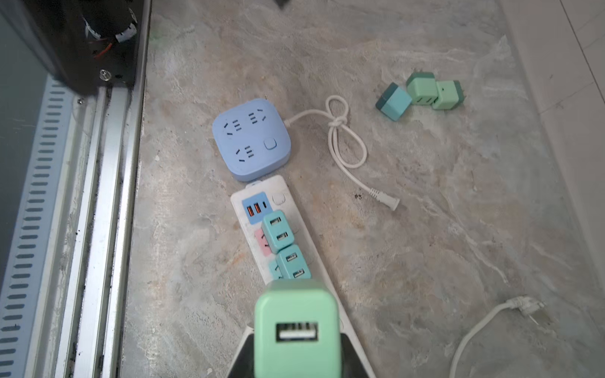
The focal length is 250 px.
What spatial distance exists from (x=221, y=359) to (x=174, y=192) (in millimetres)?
217

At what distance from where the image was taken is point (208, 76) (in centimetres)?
42.6

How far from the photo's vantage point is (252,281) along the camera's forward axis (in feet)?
1.095

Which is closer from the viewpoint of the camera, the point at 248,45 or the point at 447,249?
the point at 447,249

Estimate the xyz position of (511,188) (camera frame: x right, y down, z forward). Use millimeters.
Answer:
(374, 1, 464)

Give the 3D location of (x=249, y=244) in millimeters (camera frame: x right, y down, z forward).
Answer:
(-73, 70, 331)

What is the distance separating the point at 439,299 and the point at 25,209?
580 mm

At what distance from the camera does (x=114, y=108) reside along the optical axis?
374 mm

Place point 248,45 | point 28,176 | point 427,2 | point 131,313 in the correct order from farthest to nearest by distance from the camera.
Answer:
point 427,2, point 248,45, point 28,176, point 131,313

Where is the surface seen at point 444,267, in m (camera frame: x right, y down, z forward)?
(0.219, 0.115, 0.391)

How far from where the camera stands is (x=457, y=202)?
1.422 ft

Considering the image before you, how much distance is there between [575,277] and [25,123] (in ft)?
2.889

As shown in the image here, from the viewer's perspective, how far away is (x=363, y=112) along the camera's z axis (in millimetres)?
461

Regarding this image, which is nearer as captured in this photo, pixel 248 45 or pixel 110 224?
pixel 110 224

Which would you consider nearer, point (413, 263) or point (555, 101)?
point (413, 263)

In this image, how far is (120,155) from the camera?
356mm

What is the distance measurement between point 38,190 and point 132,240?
0.136 m

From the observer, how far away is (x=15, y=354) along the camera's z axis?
0.848 feet

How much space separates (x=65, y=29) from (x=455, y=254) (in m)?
0.478

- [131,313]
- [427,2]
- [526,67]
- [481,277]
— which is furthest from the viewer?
[427,2]

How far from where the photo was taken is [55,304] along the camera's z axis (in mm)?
281

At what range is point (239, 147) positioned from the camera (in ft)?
1.171

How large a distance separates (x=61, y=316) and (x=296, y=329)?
0.363m
